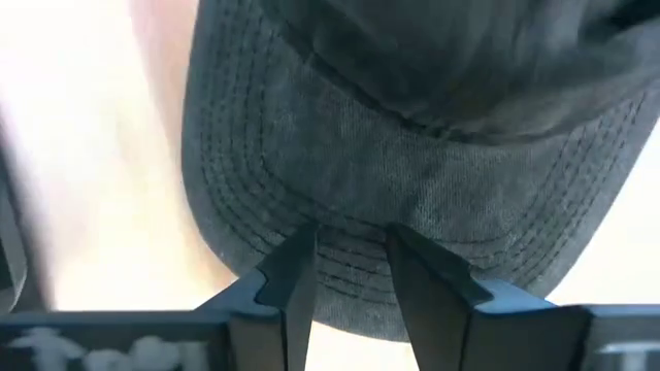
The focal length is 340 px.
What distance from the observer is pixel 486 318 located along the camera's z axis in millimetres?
55

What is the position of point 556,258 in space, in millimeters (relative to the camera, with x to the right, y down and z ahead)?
(76, 24, 112)

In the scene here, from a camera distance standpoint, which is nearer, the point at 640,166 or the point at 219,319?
the point at 219,319

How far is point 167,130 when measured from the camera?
120mm

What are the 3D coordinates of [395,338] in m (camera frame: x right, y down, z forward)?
(0.023, 0.054, 0.118)

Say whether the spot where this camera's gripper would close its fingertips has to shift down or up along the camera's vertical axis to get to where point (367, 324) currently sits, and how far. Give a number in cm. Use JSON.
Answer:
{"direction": "down", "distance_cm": 2.9}

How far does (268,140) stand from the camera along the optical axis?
0.106 meters

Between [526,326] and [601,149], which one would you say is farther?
[601,149]

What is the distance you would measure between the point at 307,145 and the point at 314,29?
0.114 ft

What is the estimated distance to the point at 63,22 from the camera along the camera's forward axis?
119 millimetres

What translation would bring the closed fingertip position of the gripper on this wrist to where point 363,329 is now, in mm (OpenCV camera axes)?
(1, 31, 7)

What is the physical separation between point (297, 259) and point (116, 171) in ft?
0.281

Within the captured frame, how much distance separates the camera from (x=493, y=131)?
10.4 cm

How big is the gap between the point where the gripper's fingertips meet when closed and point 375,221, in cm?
0.9

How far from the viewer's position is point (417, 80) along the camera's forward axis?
101 millimetres

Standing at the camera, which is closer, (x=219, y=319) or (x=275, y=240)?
(x=219, y=319)

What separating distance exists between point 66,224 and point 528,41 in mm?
167

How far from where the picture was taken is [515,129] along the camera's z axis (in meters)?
0.104

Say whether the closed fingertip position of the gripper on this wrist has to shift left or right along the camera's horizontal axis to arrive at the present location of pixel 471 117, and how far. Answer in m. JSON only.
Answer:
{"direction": "right", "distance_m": 0.033}

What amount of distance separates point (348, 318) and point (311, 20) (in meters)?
0.097

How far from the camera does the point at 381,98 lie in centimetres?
10.3

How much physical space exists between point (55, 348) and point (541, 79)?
12.2 centimetres

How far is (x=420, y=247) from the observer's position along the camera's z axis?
86 millimetres

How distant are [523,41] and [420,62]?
30 mm

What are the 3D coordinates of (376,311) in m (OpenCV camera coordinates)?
(0.016, 0.043, 0.115)
